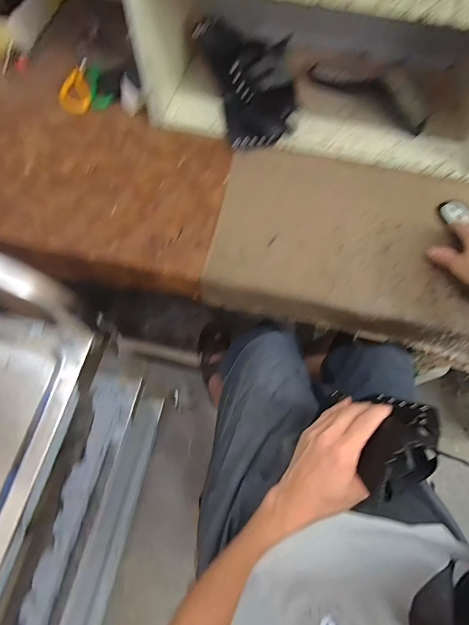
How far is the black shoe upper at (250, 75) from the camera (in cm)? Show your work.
Endpoints: (211, 16), (258, 148)
Physical size ≈ 24.9 cm
Apparent size = √((258 − 211)² + (148 − 16)²) = 140 px
Focal length ≈ 340 px
Depth = focal length × physical size ÷ apparent size = 340 × 24.9 ÷ 140 = 60.5 cm
